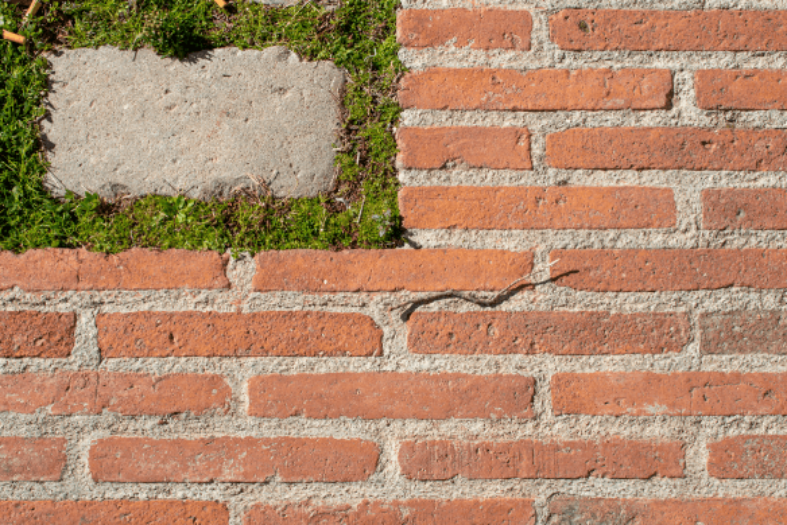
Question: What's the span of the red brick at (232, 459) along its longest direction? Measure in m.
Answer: Approximately 0.268 metres.

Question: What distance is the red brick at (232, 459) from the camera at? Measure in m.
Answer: Approximately 0.661 metres.

